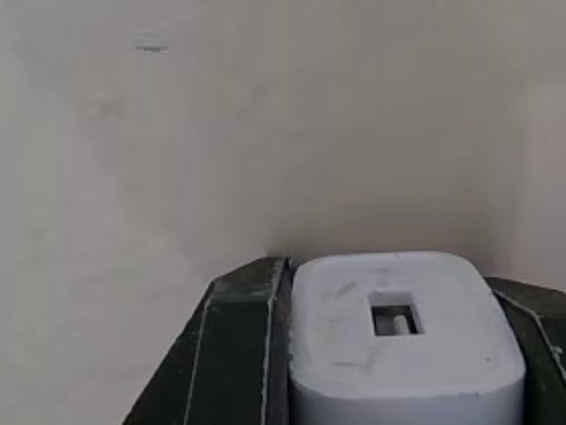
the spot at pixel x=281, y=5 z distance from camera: 3.6 inches
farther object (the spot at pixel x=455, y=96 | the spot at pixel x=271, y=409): the spot at pixel x=455, y=96
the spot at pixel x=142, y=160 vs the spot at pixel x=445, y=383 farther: the spot at pixel x=142, y=160
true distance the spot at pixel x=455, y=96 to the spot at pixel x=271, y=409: 1.8 inches
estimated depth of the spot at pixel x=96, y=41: 3.7 inches
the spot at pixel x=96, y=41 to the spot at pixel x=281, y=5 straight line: 0.9 inches
